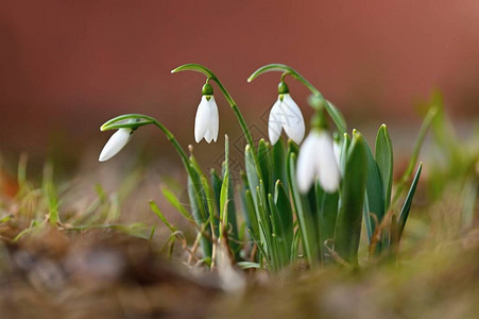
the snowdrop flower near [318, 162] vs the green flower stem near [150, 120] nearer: the snowdrop flower
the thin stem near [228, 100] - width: 0.2 cm
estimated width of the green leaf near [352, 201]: 0.9 cm
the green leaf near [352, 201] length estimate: 5.1 cm
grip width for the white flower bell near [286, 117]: 1.4 cm
